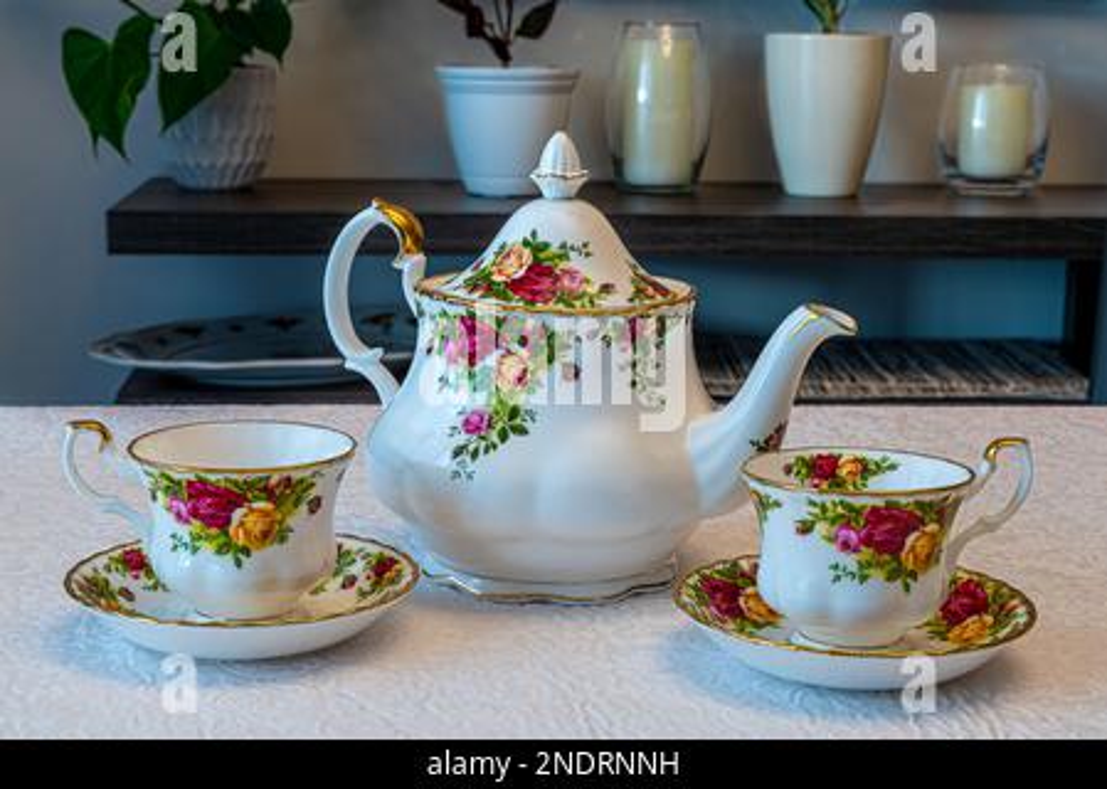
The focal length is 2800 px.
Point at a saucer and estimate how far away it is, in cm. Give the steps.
Pixel: (851, 664)
Edges: (676, 605), (1029, 629)
Size in pixels = sqrt((1029 - 676)^2 + (629 - 605)^2) = 354 px
Actual size ≈ 14.0 cm
Distance = focal length * actual size / size in pixels = 2800 * 14.0 / 354 = 110.7 cm
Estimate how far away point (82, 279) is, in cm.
256.3
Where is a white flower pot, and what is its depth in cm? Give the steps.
Pixel: (824, 107)
Edges: (819, 196), (829, 35)
Size in pixels = sqrt((829 - 819)^2 + (196 - 35)^2) = 161 px
Actual size ≈ 13.3 cm
Distance = focal length * actual size / size in pixels = 2800 * 13.3 / 161 = 231.3 cm
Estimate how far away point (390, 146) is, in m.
2.520
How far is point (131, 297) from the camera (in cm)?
256.3
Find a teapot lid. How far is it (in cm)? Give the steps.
Pixel: (558, 255)
Edges: (425, 279), (691, 287)
Size in pixels = sqrt((691 - 425)^2 + (287 - 279)^2) = 266 px
Actual size ≈ 11.4 cm
Distance = focal length * actual size / size in pixels = 2800 * 11.4 / 266 = 120.0 cm
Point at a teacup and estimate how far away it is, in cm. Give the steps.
Pixel: (230, 509)
Edges: (62, 459), (334, 536)
Size in pixels = sqrt((334 - 62)^2 + (536 - 459)^2) = 283 px
Actual size ≈ 11.2 cm
Distance = focal length * actual size / size in pixels = 2800 * 11.2 / 283 = 110.8 cm
